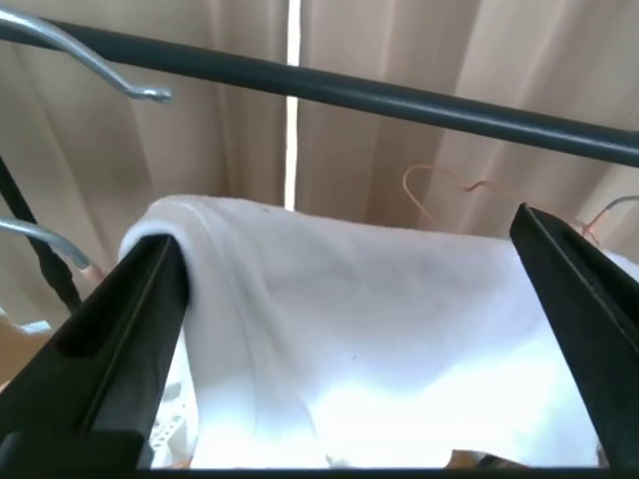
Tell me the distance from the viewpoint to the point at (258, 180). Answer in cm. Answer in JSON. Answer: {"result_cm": 63.7}
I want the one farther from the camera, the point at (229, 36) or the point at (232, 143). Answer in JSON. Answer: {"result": "point at (232, 143)"}
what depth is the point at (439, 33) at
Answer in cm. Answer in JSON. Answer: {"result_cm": 44.4}
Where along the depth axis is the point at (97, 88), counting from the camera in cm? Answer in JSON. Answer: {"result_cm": 55.4}
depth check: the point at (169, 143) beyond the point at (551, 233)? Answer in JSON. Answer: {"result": true}
